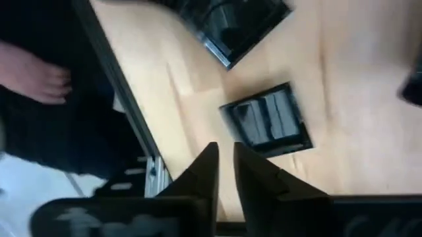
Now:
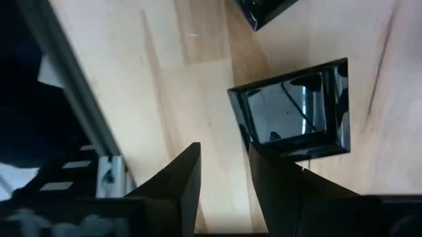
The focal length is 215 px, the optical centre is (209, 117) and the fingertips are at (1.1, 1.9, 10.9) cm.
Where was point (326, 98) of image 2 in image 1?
[288, 108]
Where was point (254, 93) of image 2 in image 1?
[239, 107]
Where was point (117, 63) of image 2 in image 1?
[155, 95]
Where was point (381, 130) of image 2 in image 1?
[341, 131]
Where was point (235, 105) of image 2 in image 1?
[228, 117]
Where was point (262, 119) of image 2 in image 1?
[245, 125]
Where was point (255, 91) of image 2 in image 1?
[239, 106]
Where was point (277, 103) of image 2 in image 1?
[253, 113]
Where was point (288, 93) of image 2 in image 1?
[260, 106]
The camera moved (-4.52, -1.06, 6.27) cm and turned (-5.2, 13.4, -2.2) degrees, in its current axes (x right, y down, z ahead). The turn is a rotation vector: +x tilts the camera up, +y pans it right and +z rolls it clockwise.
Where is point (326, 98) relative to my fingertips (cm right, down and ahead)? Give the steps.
In image 1: (288, 108)
Lens distortion: small
Corrected for the turn = (288, 108) rotated by (5.2, -13.4, 2.2) degrees = (236, 91)
Shift in x = 236 − 326 = -90 px
Pixels from centre = 236 − 209 = 27 px
Depth = (focal length × move right − pixels from centre × move ahead) / shift = (215 × (-4.52) − 27 × 6.27) / (-90) = (-971.8 − 169.29) / (-90) = -1141.09 / (-90) = 12.7 cm
Right of the camera = (x − centre x) × depth / focal length = (326 − 209) × 12.7 / 215 = 6.9 cm
Down from the camera = (y − centre y) × depth / focal length = (98 − 117) × 12.7 / 215 = -1.1 cm
From the fingertips = (right, down, depth) − fingertips = (6.9, -1.1, 12.7) − (1.1, 1.9, 10.9) = (5.8, -3.0, 1.8) cm
Between the fingers? no
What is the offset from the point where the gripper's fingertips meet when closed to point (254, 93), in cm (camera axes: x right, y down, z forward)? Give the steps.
In image 1: (239, 107)
Lens distortion: small
Corrected for the turn = (239, 107) rotated by (5.2, -13.4, 2.2) degrees = (189, 88)
Shift in x = 189 − 254 = -65 px
Pixels from centre = 189 − 209 = -20 px
Depth = (focal length × move right − pixels from centre × move ahead) / shift = (215 × (-4.52) − (-20) × 6.27) / (-65) = (-971.8 − (-125.4)) / (-65) = -846.4 / (-65) = 13.0 cm
Right of the camera = (x − centre x) × depth / focal length = (254 − 209) × 13.0 / 215 = 2.7 cm
Down from the camera = (y − centre y) × depth / focal length = (93 − 117) × 13.0 / 215 = -1.5 cm
From the fingertips = (right, down, depth) − fingertips = (2.7, -1.5, 13.0) − (1.1, 1.9, 10.9) = (1.6, -3.4, 2.1) cm
Between the fingers? no
